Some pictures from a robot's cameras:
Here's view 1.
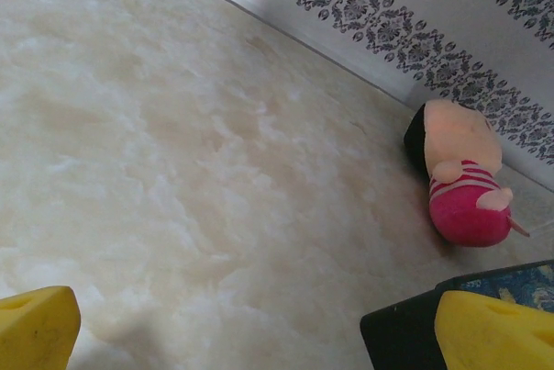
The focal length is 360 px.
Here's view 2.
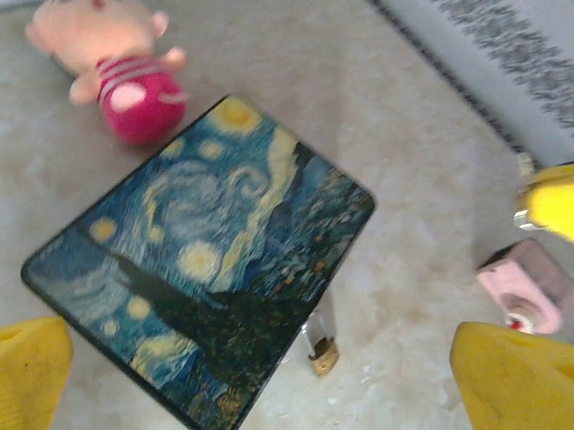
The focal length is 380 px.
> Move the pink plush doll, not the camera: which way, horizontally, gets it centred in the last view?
Right
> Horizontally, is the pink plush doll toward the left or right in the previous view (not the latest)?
Right
